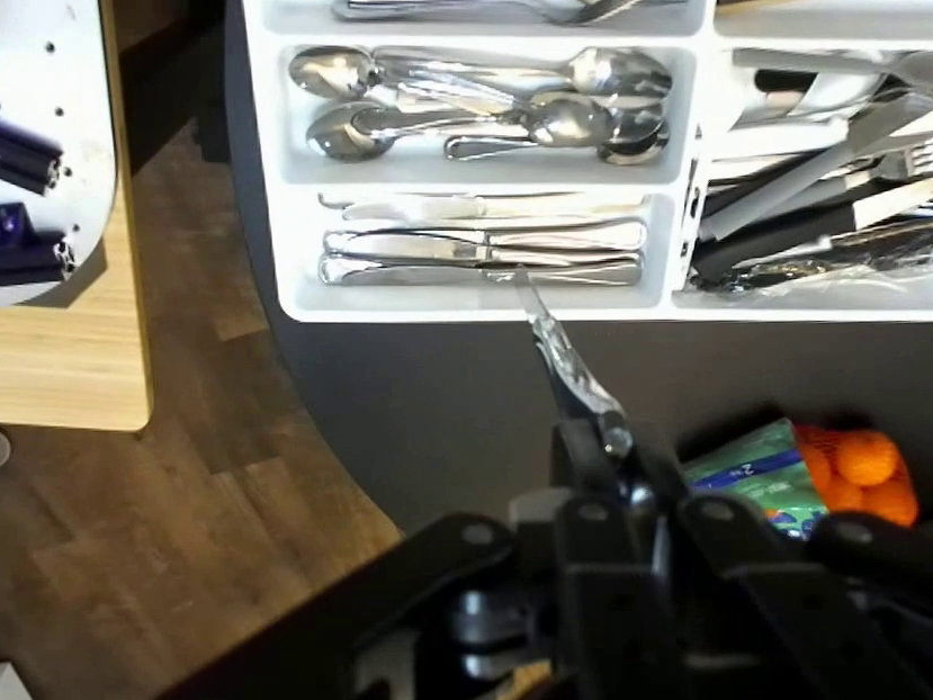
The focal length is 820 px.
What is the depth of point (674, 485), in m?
0.14
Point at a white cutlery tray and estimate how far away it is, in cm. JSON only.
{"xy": [688, 35], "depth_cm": 50.2}
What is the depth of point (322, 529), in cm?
177.4
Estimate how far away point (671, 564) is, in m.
0.14
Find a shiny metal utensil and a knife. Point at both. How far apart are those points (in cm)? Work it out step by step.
Shiny metal utensil: at (342, 271), depth ≈ 61.4 cm
Knife: at (803, 226), depth ≈ 57.7 cm
Gap in the image plane ≈ 32.9 cm
Depth gap = 61.4 − 57.7 = 3.7 cm
Straight-line distance = √(gap in the image plane² + depth gap²) = √(32.9² + 3.7²) = 33.1 cm
